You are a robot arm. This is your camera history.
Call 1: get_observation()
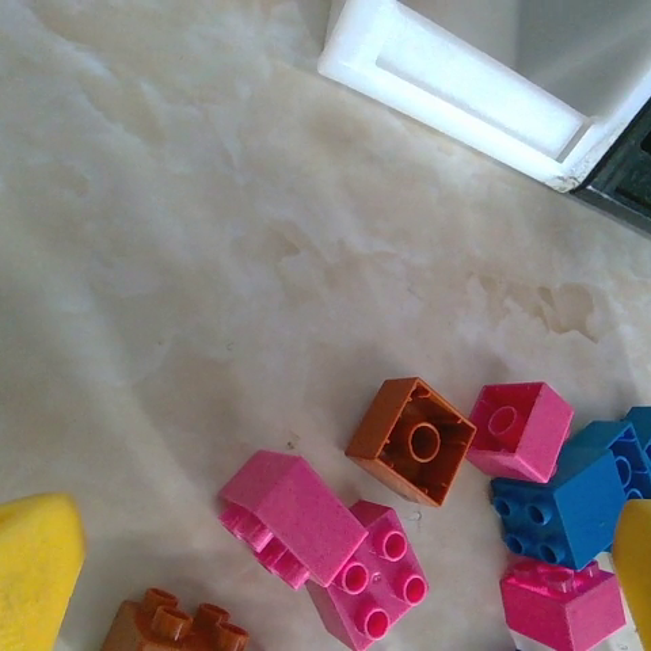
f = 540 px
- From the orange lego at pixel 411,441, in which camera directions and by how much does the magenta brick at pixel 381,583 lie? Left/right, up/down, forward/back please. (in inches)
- 0.5 inches to the left, 1.6 inches down, 0.8 inches back
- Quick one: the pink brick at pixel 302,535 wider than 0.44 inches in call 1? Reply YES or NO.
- YES
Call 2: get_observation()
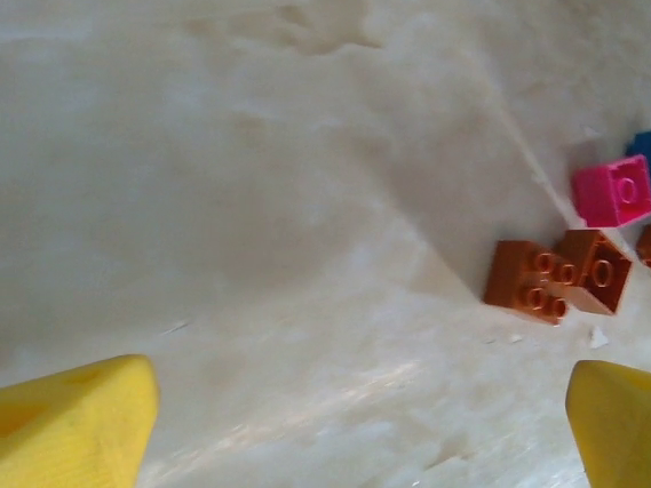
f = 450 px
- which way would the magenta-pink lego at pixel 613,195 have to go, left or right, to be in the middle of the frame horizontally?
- left
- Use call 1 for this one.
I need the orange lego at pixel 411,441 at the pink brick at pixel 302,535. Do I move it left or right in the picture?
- left
